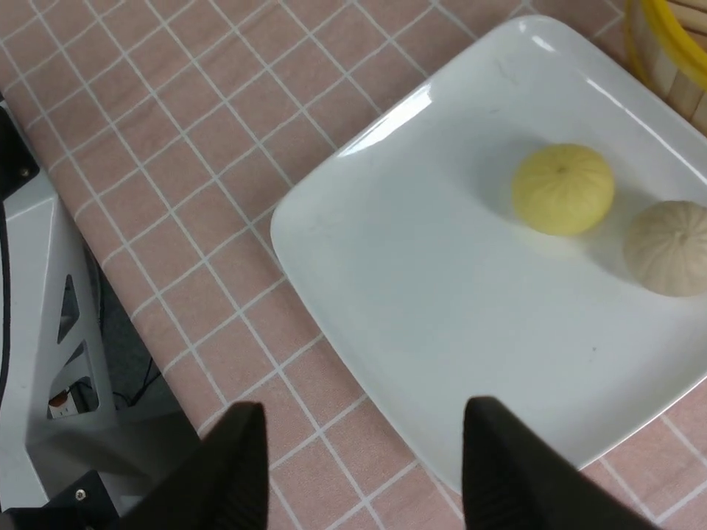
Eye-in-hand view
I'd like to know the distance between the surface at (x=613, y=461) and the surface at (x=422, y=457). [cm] 10.2 cm
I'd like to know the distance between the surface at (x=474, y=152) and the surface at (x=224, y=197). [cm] 17.7 cm
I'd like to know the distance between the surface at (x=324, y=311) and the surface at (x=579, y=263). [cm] 15.7 cm
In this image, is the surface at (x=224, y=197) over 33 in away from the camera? no
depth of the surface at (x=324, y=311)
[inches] 16.6 in
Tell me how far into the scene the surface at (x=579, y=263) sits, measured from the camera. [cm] 39.9 cm
